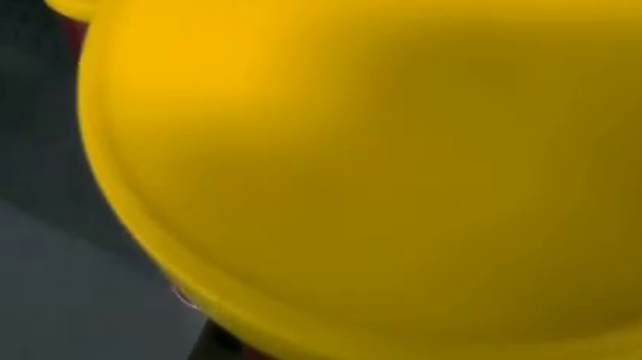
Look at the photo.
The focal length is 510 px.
**Is the surface at 90,281 at a shallower depth than the surface at 33,56? True or false?**
true

**distance from the surface at 33,56 to the surface at 13,13? Tell me briefly.**
0.040 m

**Can you measure the surface at 45,166 to the surface at 90,281? Tell me briefly.**
Approximately 0.119 m.

**Where along the depth axis is the surface at 45,166, counting from the camera? Answer in a sentence.**
It's 0.397 m away.

